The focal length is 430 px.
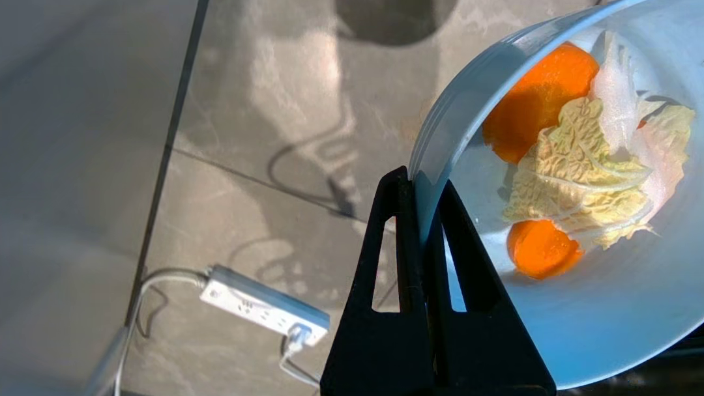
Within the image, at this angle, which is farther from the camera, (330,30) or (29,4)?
(330,30)

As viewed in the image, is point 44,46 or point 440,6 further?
point 440,6

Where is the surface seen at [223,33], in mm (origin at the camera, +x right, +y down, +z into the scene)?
(-140, -181, 476)

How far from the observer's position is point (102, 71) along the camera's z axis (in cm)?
24.4

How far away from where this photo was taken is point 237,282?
66.8 cm

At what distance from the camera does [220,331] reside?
765 millimetres

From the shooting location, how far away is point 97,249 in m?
0.36

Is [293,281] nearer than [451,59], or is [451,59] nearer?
[451,59]

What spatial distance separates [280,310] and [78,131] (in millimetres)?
490

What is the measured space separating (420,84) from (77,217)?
0.37 metres

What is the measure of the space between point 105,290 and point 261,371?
0.46 metres

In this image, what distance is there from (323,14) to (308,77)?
7.3 cm

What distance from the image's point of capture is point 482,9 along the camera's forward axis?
451mm

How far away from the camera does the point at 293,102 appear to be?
0.52 metres

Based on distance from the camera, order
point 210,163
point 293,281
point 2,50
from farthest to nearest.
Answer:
point 293,281, point 210,163, point 2,50

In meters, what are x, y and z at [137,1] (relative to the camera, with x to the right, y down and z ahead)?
(-0.125, -0.114, 0.255)

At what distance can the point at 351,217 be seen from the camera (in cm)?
61.2

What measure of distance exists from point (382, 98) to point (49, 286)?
369 mm

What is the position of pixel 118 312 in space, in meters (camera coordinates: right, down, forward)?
(-0.294, 0.146, 0.550)

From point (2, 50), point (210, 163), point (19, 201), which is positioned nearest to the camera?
point (2, 50)

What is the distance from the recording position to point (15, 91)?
0.18 m

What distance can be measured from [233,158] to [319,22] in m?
0.21

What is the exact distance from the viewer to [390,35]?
0.47 meters
